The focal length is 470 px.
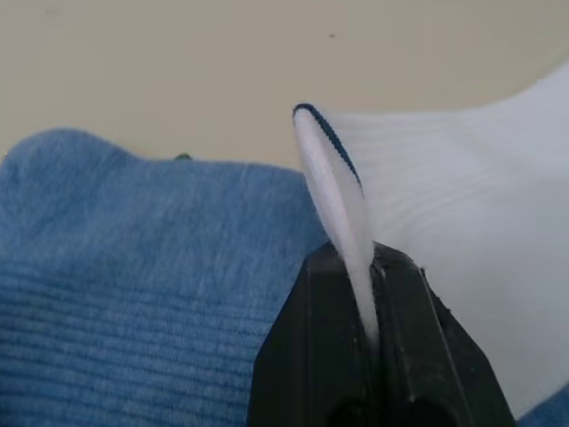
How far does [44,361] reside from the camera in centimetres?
8.5

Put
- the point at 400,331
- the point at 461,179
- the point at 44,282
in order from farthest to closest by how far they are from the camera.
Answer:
1. the point at 461,179
2. the point at 44,282
3. the point at 400,331

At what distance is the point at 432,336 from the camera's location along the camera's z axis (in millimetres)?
63

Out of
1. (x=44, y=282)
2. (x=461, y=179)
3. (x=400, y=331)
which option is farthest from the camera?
(x=461, y=179)

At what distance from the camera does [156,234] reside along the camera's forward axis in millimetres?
104

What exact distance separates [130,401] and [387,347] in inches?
1.80

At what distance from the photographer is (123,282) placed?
3.76 inches

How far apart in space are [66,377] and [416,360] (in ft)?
0.200

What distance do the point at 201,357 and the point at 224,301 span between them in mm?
12

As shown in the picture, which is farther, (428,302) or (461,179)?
(461,179)

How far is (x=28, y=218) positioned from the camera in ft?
0.354

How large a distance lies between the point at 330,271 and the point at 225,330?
29mm

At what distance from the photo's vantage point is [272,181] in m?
0.114

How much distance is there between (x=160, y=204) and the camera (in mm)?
110

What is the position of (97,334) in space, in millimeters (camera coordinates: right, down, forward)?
(-35, 22, 88)

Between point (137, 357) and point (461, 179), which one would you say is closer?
point (137, 357)

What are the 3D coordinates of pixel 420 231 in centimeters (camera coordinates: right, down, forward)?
(3.3, 0.4, 11.3)

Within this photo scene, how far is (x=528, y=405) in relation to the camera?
88mm

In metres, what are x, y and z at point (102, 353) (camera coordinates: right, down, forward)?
(-0.033, 0.025, 0.086)

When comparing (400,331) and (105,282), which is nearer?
(400,331)

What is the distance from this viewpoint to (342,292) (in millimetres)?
66

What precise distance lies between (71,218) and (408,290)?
7.7 centimetres
